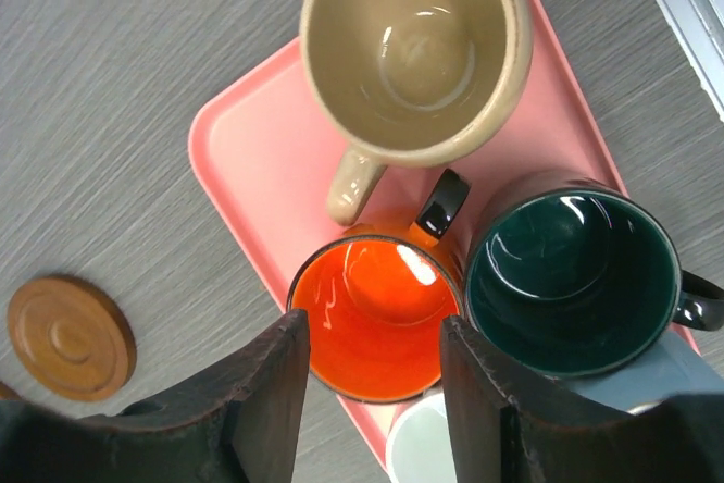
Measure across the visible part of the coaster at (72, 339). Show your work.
Physical size ≈ 10.7 cm
Edges: (30, 282), (113, 393)
Size in pixels = √((113 - 30)² + (393 - 282)²) = 139 px
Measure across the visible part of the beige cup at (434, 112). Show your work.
Physical size ≈ 7.6 cm
Edges: (325, 112), (511, 112)
Size in pixels = 511 - 325 = 186 px
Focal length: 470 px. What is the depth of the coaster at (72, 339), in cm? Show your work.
Distance = focal length × physical size / size in pixels = 470 × 10.7 / 139 = 36.2 cm
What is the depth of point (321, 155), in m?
0.291
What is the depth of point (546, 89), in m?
0.252
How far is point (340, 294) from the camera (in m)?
0.293
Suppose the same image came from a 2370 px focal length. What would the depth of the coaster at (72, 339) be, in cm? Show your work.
Distance = focal length × physical size / size in pixels = 2370 × 10.7 / 139 = 182.4 cm
